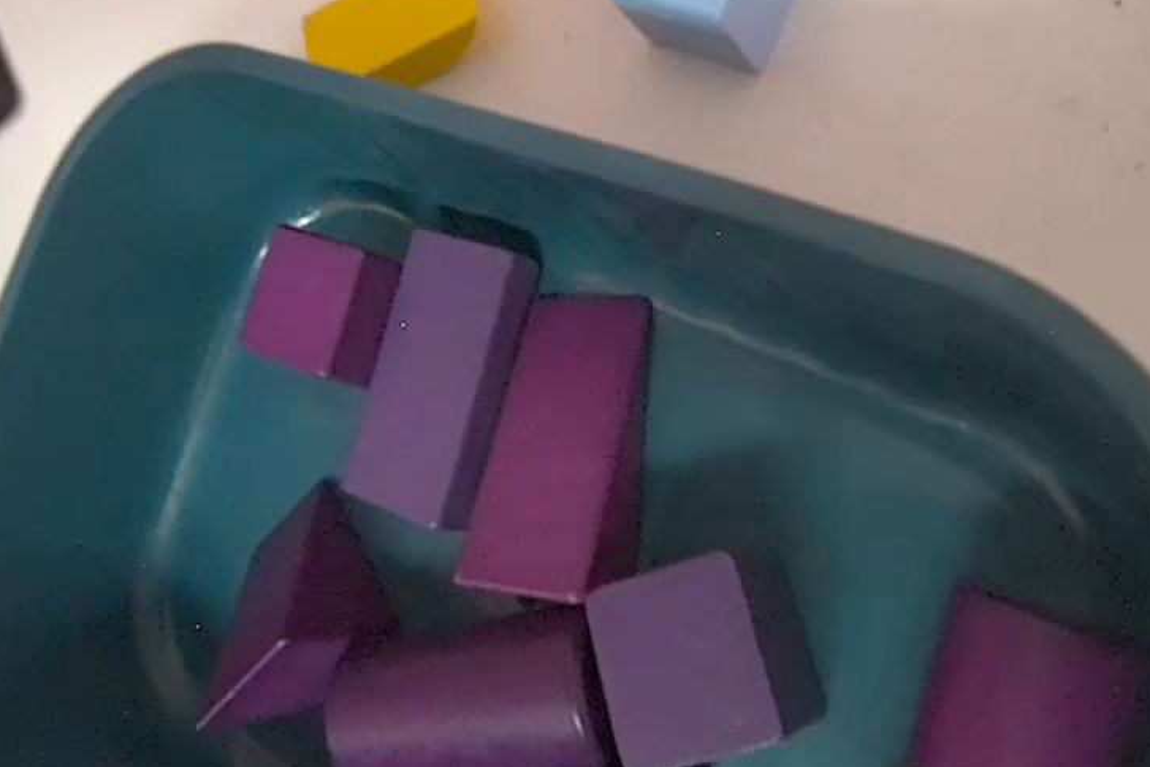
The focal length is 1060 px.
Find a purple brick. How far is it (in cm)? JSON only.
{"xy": [567, 463], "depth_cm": 22.1}
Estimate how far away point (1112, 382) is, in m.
0.135
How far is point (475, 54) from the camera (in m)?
0.284
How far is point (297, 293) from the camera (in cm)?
25.5
